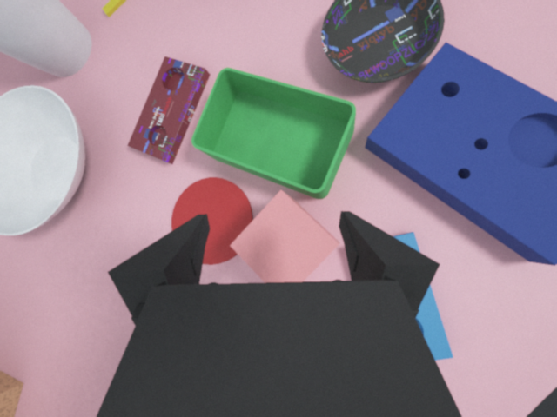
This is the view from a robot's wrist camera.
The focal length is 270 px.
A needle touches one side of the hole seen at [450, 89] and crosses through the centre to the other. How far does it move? 0.013 metres
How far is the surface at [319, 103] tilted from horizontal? 90°
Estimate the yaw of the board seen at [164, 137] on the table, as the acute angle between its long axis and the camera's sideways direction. 67°
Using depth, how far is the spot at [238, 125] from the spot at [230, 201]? 0.079 metres
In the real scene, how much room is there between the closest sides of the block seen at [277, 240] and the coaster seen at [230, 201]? 0.006 metres
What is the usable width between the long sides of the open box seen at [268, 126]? 0.074 metres
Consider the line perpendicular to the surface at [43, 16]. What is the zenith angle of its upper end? 87°
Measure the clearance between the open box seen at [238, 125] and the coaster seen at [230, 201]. 0.015 metres
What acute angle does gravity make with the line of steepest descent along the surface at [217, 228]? 90°
